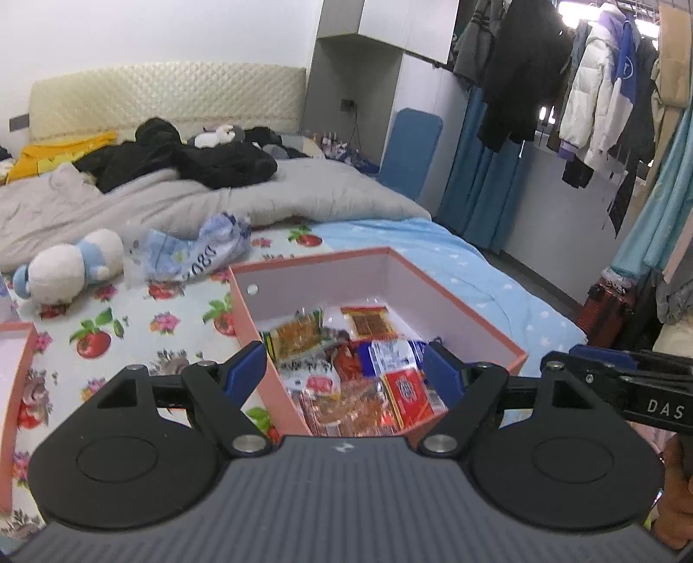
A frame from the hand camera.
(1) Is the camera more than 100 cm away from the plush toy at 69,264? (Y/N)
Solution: N
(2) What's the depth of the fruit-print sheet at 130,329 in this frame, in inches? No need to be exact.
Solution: 18 in
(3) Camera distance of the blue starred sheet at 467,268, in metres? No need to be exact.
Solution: 0.87 m
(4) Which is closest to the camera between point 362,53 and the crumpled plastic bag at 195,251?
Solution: the crumpled plastic bag at 195,251
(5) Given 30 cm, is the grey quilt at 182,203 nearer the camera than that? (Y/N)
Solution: N
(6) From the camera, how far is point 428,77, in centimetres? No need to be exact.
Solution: 184 cm
